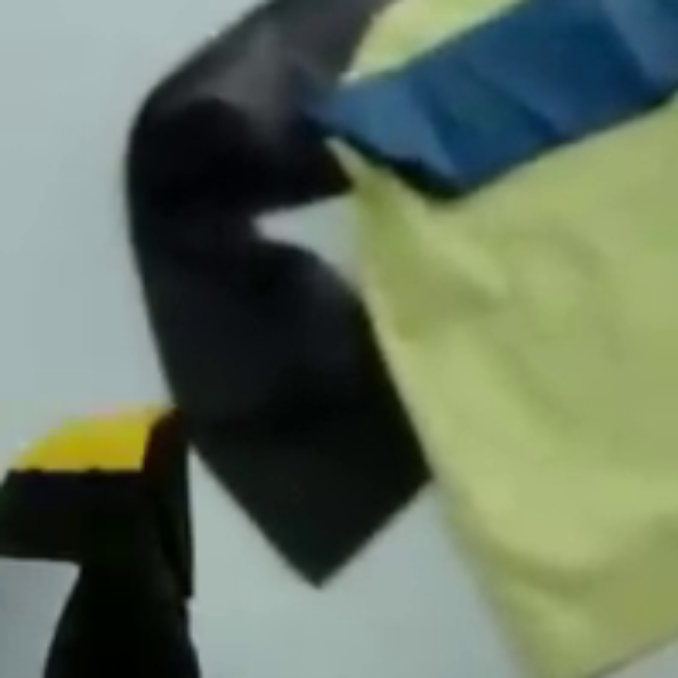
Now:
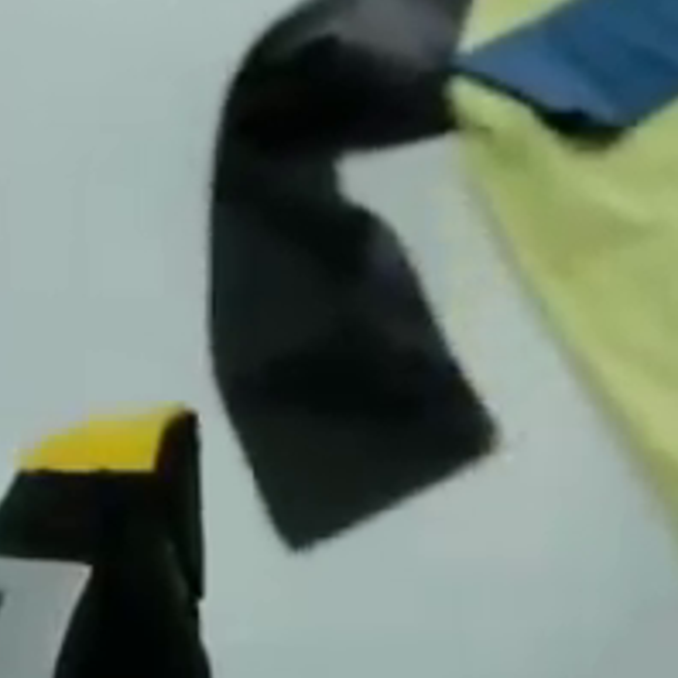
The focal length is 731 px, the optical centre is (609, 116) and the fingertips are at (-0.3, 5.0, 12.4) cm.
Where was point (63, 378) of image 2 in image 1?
[0, 417]
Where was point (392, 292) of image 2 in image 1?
[334, 328]
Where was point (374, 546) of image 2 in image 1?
[268, 617]
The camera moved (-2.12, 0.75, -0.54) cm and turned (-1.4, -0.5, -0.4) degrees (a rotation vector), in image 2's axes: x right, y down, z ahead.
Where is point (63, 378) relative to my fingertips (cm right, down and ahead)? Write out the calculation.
Same point in image 1: (0, 417)
Lens distortion: too large to triangulate
Depth by eye ≈ 21.1 cm
Right of the camera ≈ -21.3 cm
Down from the camera ≈ 10.2 cm
Offset = (right, down, depth) − fingertips = (-21.3, 10.2, 21.1) − (-0.3, 5.0, 12.4) = (-21.0, 5.2, 8.7) cm
Between the fingers? no
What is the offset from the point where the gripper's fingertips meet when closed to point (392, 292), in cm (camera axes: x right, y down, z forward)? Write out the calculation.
Same point in image 1: (334, 328)
Lens distortion: too large to triangulate
Depth by eye ≈ 26.5 cm
Right of the camera ≈ -8.3 cm
Down from the camera ≈ 6.7 cm
Offset = (right, down, depth) − fingertips = (-8.3, 6.7, 26.5) − (-0.3, 5.0, 12.4) = (-8.0, 1.7, 14.1) cm
Between the fingers? no
